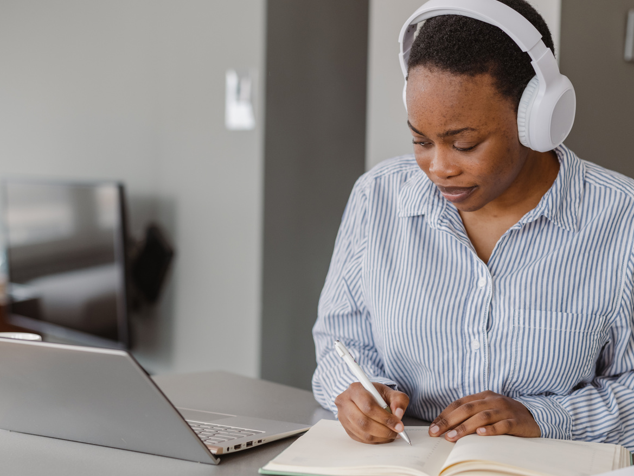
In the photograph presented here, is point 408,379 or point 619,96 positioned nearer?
point 408,379

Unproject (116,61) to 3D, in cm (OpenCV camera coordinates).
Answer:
(-84, -74, 338)

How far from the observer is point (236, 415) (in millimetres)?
1166

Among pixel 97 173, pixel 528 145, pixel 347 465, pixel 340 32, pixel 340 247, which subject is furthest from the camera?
pixel 97 173

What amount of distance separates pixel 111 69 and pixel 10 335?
252 cm

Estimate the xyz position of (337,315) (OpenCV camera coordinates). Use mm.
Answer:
(34, 131, 1376)

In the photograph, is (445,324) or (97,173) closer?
(445,324)

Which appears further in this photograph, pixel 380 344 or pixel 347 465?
pixel 380 344

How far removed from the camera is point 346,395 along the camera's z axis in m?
1.05

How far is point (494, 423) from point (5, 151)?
3.64 meters

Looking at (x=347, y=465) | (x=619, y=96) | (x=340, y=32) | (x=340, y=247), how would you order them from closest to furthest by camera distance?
(x=347, y=465)
(x=340, y=247)
(x=619, y=96)
(x=340, y=32)

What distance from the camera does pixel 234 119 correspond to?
111 inches

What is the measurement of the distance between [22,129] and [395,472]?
353cm

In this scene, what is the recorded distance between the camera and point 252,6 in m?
2.77

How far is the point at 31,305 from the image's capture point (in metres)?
3.55

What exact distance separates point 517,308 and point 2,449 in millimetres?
743

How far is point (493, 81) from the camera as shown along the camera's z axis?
111cm

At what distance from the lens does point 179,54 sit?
3.08 metres

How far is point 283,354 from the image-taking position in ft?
9.31

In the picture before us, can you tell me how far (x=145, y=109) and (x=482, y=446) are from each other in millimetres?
2608

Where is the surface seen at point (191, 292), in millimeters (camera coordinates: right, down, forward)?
(-472, 204, 3059)

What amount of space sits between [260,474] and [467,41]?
618mm

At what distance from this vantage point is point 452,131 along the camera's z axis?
110cm
